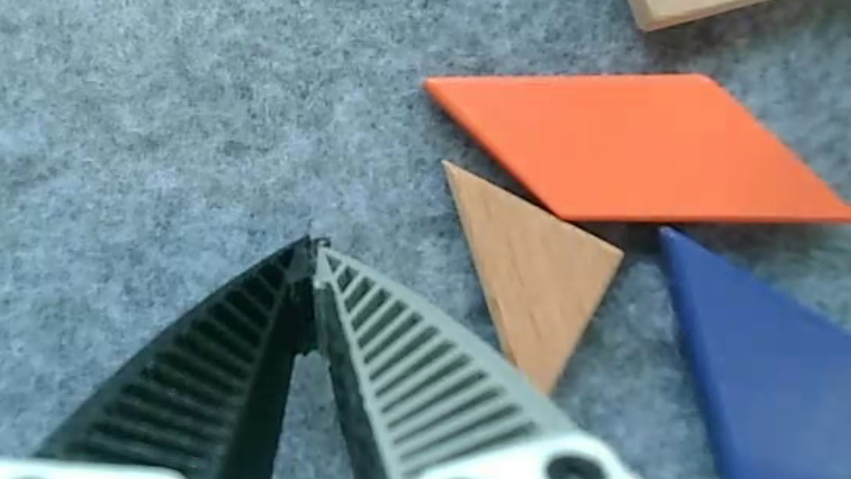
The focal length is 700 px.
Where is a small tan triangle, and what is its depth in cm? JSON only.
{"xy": [546, 273], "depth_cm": 12.0}
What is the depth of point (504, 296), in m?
0.12
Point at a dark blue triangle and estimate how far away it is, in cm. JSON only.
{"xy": [768, 360], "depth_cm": 11.5}
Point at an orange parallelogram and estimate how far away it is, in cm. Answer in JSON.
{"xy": [606, 147], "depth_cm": 12.0}
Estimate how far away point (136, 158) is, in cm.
13.9
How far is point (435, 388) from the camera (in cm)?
8.9
